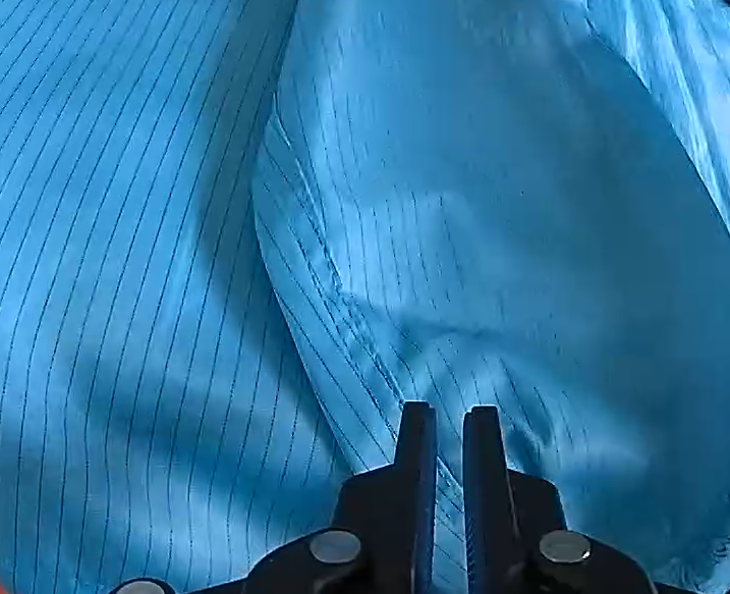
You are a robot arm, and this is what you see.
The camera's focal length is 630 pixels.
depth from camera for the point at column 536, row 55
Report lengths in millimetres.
215
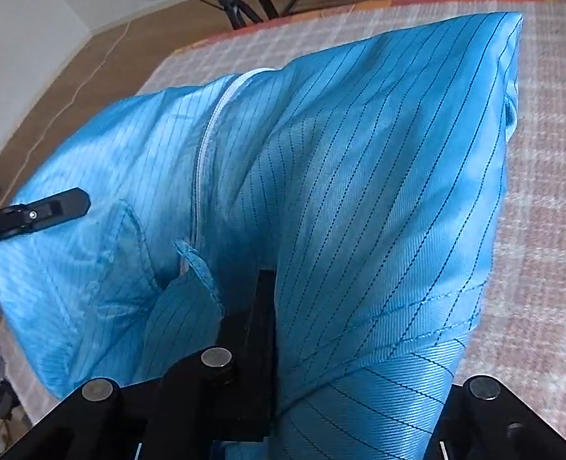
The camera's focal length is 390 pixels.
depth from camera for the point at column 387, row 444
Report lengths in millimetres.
49
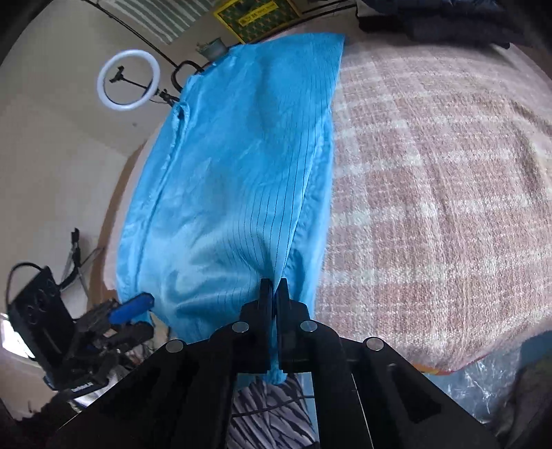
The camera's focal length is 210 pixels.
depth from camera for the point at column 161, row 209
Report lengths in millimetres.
305
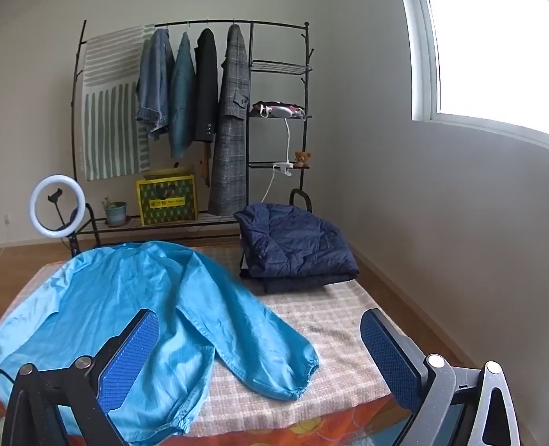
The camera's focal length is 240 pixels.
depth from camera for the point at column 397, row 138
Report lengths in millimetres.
1074
